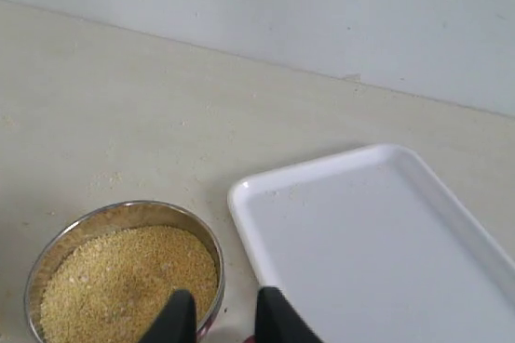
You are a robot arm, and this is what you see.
Operator: Determine how far the end effector tips are from the tray at x=387, y=267.
Robot: About 0.308 m.
